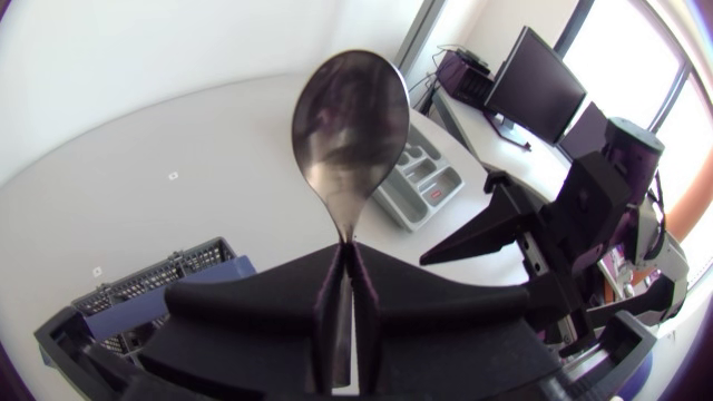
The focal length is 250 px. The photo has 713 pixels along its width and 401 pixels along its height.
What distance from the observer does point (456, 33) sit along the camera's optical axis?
1455 millimetres

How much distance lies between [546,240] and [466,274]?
0.390 metres

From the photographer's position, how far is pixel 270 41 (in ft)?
2.126

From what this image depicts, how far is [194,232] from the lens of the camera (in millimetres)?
346

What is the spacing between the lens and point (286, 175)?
19.19 inches

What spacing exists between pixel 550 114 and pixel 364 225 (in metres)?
1.275

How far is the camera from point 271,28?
24.13 inches

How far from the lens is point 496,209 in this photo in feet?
0.499

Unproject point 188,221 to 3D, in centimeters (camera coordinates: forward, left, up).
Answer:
(35.4, 25.8, -6.5)

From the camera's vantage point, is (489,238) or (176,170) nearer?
(489,238)

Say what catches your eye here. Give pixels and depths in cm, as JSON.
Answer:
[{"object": "organizer", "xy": [438, 188], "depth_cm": 60.9}, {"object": "spoon", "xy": [349, 124], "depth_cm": 9.3}]

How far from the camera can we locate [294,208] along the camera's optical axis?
0.444 metres

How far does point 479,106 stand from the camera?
47.56 inches

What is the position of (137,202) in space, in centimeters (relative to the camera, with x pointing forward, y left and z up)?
(33.1, 36.6, -3.6)

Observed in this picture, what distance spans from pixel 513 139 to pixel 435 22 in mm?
789

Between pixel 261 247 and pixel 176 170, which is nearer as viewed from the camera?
pixel 261 247

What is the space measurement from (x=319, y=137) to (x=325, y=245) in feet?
1.137

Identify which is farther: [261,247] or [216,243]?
[261,247]
